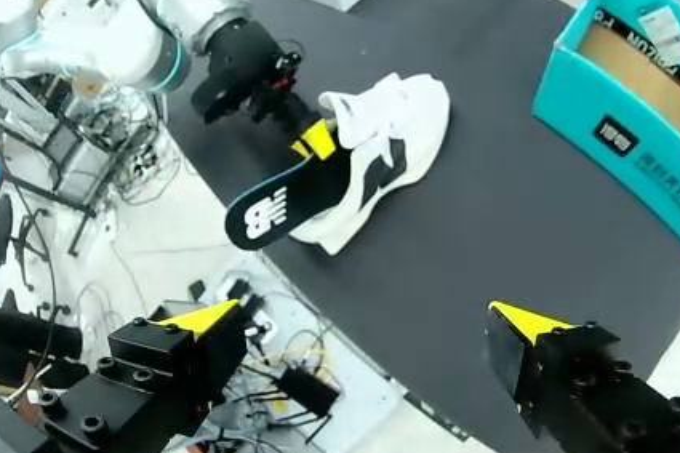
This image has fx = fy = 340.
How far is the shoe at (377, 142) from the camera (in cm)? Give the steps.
True size ≈ 20.7 cm
Opposite edges: (359, 230), (391, 75)
Size in the image = √((391 - 359)² + (230 - 75)²) = 158 px
Depth = focal length × true size / size in the image = 340 × 20.7 / 158 = 44.5 cm
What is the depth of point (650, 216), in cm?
37.3
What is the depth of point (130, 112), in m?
1.677
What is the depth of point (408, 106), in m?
0.431
